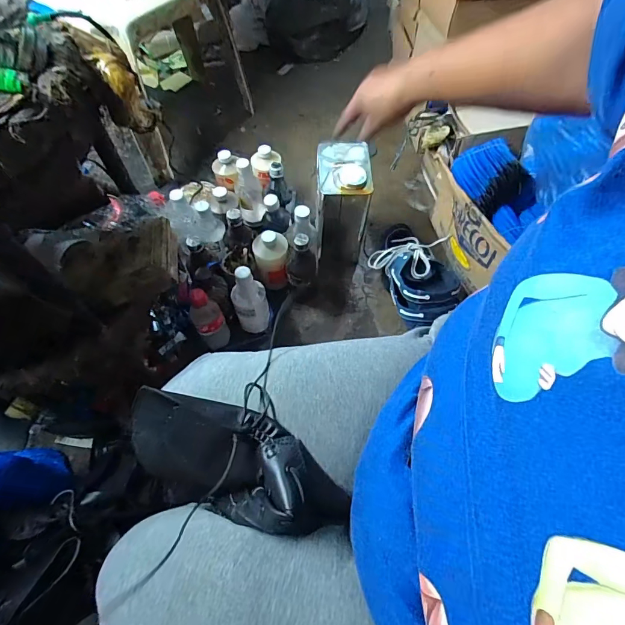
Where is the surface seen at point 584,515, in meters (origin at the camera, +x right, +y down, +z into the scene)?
(0.090, 0.067, 0.128)

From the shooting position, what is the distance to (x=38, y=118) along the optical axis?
13.69 inches

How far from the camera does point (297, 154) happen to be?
115.9cm

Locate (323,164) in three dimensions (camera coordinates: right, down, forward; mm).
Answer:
(21, -299, 786)

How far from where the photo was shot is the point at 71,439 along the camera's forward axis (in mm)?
738

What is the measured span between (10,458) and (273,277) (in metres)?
0.54

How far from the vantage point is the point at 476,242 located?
0.79 meters

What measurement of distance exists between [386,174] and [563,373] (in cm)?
102.4

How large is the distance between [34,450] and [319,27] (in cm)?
146.5

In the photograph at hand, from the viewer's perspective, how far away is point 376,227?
100.4 cm

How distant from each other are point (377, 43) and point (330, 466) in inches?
65.18

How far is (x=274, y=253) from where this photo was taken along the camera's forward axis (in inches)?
31.49

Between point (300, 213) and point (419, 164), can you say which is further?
point (419, 164)

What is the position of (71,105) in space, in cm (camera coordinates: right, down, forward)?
(-23.3, -20.1, 37.7)

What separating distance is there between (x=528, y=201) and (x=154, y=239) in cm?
71.5

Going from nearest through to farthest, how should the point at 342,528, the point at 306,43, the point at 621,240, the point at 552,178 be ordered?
the point at 621,240, the point at 342,528, the point at 552,178, the point at 306,43

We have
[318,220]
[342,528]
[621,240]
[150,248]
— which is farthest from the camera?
[318,220]

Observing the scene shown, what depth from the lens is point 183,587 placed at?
0.921 ft

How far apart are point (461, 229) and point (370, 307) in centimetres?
25.5

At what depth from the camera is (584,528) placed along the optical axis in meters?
0.13

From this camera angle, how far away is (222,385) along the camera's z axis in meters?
0.35

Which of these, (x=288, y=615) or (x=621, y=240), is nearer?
(x=621, y=240)

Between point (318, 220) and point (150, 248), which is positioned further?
point (318, 220)
